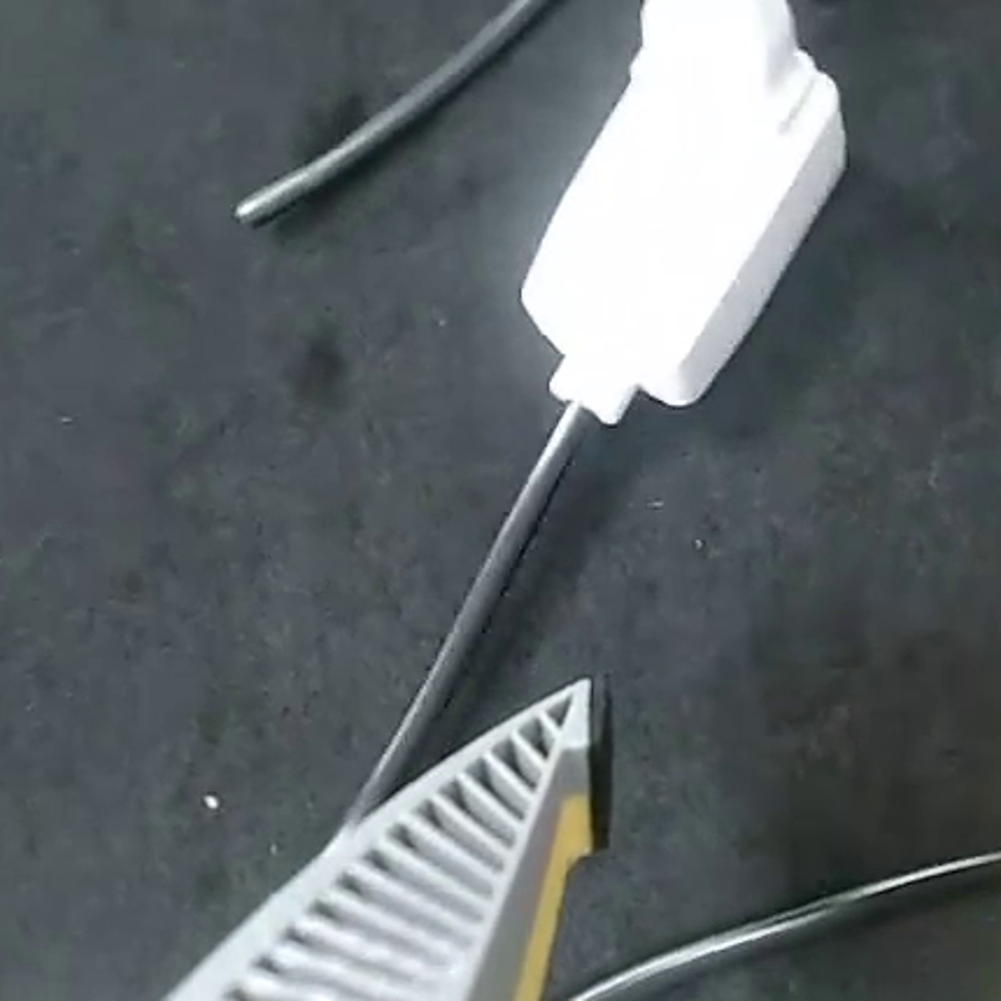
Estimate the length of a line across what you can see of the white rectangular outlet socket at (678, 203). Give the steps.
Real span ≈ 3.3 cm
Opposite edges: (582, 162), (791, 253)
Span in pixels = √((791 − 582)² + (253 − 162)²) = 228 px
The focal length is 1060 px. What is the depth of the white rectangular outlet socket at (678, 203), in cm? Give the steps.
Depth = focal length × real span / span in pixels = 1060 × 3.3 / 228 = 15.3 cm
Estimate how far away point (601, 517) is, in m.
0.16
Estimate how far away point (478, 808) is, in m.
0.10
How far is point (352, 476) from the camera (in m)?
0.18
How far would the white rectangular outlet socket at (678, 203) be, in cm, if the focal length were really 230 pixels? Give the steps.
Depth = focal length × real span / span in pixels = 230 × 3.3 / 228 = 3.3 cm
